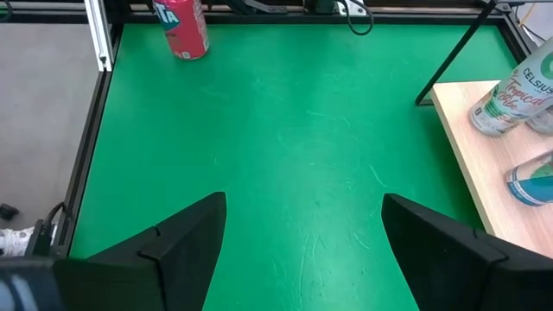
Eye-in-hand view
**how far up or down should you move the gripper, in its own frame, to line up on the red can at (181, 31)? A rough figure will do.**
8 centimeters up

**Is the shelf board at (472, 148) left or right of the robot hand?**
Right

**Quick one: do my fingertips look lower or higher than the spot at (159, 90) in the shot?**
Lower

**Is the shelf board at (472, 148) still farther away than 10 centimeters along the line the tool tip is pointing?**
Yes

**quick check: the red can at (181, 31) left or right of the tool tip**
Left

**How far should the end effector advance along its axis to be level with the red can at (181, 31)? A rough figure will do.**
35 centimeters

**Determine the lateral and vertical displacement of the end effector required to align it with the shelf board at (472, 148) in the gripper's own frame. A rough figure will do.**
25 centimeters right / 7 centimeters down

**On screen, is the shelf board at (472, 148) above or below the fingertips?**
Above

